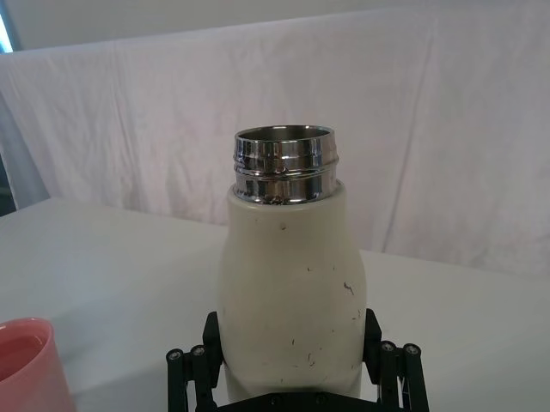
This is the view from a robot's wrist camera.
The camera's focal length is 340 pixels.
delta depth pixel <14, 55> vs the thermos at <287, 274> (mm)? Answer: ~598mm
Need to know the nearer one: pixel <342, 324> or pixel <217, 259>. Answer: Pixel <342, 324>
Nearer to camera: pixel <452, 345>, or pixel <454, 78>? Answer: Pixel <452, 345>
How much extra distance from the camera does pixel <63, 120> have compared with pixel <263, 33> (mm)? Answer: ~251mm
